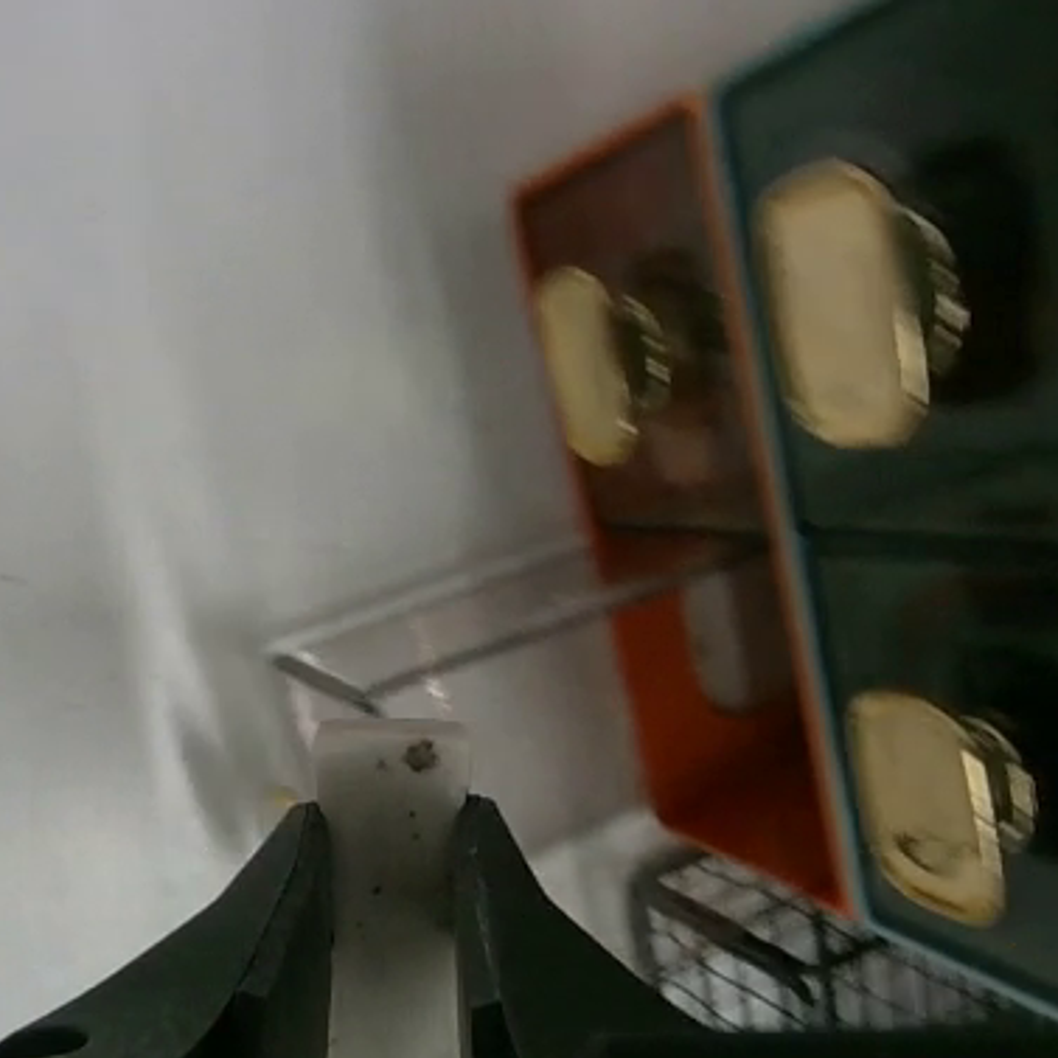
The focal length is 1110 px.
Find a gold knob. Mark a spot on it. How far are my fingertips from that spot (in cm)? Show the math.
Where the fingertips would meet: at (398, 825), depth ≈ 14.9 cm
Gold knob: at (947, 792), depth ≈ 17.5 cm
Ahead = object depth - fingertip depth = 17.5 - 14.9 = 2.6 cm
Right of the fingertips ≈ 8.6 cm
Down from the fingertips ≈ -0.2 cm
Total distance = sqrt(ahead^2 + right^2 + down^2) = sqrt(2.6^2 + 8.6^2 + (-0.2)^2) = 9.0 cm
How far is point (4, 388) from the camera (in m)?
0.22
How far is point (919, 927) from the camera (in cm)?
20.9
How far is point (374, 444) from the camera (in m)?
0.25
